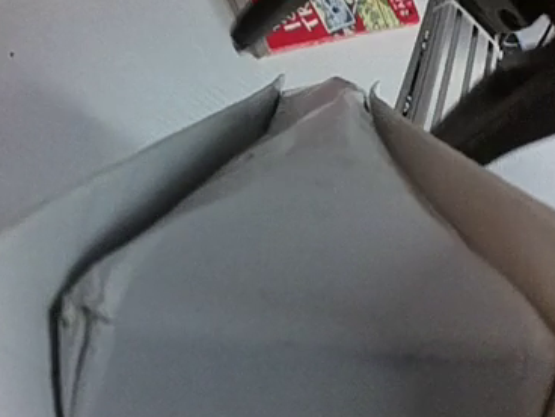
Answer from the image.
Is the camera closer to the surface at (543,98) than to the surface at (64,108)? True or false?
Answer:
true
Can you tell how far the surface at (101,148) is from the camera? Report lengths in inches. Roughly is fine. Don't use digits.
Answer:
twelve inches
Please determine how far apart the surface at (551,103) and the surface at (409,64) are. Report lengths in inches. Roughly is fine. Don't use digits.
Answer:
sixteen inches
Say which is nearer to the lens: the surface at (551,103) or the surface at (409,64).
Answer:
the surface at (551,103)
